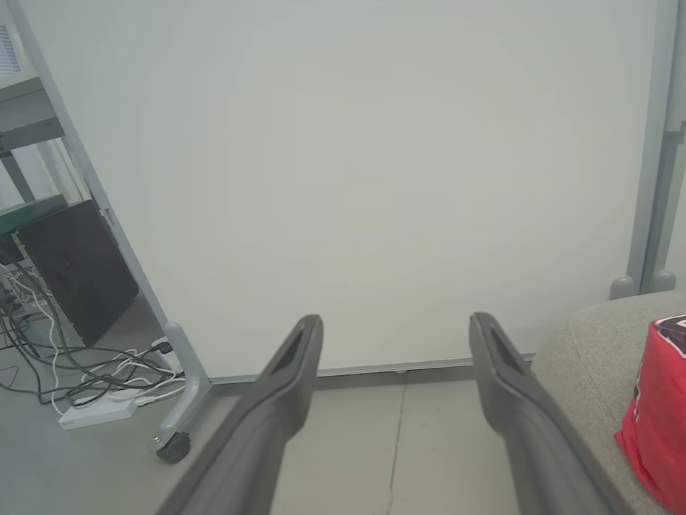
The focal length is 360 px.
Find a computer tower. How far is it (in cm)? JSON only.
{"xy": [64, 249], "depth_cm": 132.4}
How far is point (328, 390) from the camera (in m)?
0.91
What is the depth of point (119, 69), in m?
0.58
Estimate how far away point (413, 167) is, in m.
0.63
